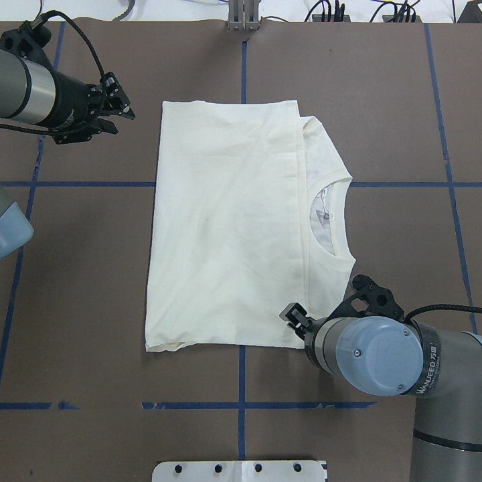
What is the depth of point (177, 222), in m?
0.854
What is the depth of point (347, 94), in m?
0.977
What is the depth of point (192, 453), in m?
0.733
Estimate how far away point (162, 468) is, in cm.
71.3
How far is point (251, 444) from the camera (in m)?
0.738
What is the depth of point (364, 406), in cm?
76.1
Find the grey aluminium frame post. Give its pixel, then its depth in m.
(243, 15), 0.994 m
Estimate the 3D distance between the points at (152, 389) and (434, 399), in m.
0.454
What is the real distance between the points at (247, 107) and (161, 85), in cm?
18.9
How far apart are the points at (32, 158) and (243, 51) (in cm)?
49.0
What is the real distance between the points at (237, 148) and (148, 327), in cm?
37.4
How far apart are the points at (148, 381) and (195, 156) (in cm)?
41.9
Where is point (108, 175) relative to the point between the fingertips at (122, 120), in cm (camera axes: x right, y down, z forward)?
-6.5, 7.1, 13.6
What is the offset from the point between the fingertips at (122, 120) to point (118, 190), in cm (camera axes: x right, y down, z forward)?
-4.4, 10.0, 12.8
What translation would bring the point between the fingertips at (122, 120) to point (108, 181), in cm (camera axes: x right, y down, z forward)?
-6.6, 8.3, 13.3
